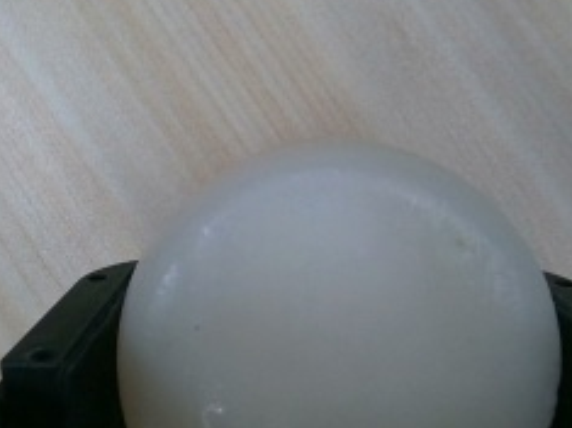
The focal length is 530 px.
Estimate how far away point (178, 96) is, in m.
0.120
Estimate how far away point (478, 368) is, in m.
0.072
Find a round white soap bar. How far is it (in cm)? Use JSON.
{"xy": [339, 346], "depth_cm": 7.1}
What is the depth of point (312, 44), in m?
0.119
